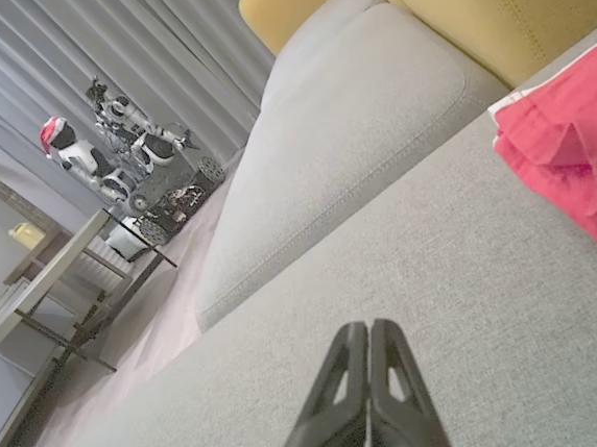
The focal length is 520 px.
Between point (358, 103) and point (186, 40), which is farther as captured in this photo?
point (186, 40)

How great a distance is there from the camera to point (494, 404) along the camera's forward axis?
20.6 cm

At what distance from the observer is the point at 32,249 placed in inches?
126.37

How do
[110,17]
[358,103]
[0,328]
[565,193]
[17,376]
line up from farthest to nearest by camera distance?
[110,17]
[17,376]
[0,328]
[358,103]
[565,193]

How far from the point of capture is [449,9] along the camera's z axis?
0.711 m

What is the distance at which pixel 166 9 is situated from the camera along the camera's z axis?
370.6 cm

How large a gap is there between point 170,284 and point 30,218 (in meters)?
1.372

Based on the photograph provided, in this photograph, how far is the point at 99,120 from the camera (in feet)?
11.980

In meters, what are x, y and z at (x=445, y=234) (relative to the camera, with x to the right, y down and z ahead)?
(0.094, 0.007, 0.324)

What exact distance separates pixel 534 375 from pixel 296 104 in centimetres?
100.0

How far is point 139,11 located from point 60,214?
1.509 meters

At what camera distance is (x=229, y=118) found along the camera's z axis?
13.027 feet

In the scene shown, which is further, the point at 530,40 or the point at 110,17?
the point at 110,17

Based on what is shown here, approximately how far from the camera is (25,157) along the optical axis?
13.487 ft

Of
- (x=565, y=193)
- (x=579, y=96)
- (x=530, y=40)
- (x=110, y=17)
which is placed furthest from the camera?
(x=110, y=17)

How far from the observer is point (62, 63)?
12.614 feet

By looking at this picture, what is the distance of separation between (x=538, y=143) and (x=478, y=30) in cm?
49.0

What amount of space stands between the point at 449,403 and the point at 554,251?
92 millimetres

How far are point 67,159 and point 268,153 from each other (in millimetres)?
3163

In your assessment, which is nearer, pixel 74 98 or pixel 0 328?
pixel 0 328

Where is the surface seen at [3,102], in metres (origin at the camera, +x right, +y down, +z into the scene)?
(-2.026, -0.818, 3.960)

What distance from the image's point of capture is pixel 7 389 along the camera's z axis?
251.5cm

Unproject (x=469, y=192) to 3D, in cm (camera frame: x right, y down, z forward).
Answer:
(11.5, -2.2, 34.4)
